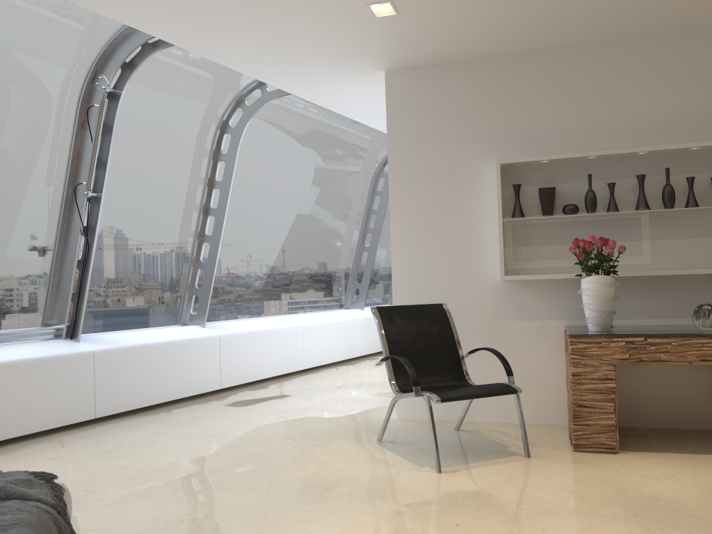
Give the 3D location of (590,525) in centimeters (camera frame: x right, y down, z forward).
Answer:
(106, 117, 278)

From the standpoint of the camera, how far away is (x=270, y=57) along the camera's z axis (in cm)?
478

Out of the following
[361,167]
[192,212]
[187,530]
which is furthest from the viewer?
[361,167]

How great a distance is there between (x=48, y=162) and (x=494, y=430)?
13.6ft

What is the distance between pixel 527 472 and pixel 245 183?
475cm

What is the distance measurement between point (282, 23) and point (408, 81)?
133cm

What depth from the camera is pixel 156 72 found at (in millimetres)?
5531

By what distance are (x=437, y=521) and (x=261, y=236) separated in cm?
523

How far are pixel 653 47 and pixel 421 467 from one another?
3.46 metres

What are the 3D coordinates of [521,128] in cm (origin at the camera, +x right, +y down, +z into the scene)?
(130, -108, 483)

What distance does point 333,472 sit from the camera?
3694 millimetres

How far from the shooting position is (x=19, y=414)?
468 cm

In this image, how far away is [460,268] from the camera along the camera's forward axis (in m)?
4.95

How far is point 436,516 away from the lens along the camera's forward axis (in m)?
2.94

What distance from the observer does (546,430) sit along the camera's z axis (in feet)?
14.9

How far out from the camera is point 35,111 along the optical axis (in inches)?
192

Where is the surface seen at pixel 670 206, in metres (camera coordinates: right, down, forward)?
(2.22, -0.42, 4.35)

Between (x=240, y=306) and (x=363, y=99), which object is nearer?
(x=363, y=99)

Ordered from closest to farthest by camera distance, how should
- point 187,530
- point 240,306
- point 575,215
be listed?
1. point 187,530
2. point 575,215
3. point 240,306

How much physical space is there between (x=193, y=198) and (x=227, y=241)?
77 cm

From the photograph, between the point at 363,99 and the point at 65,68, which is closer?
the point at 65,68

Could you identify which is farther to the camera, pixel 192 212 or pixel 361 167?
pixel 361 167

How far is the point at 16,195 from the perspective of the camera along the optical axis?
16.1 feet
